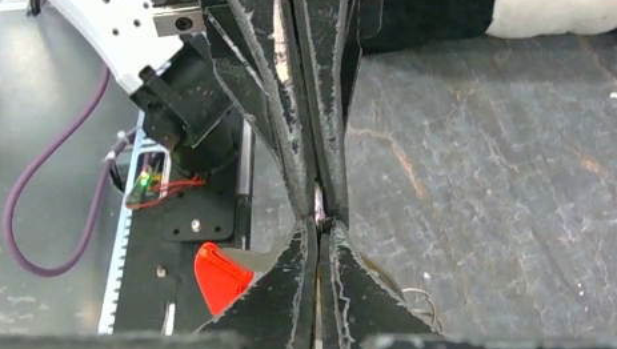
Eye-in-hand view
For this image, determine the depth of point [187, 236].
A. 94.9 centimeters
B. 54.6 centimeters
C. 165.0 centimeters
B
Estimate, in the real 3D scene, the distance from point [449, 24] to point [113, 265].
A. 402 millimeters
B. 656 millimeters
A
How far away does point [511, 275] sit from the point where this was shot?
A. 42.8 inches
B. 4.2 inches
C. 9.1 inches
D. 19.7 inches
D
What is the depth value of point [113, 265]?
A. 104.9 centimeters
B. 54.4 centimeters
B
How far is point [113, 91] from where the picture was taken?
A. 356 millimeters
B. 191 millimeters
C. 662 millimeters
C
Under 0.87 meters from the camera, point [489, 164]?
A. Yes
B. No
A
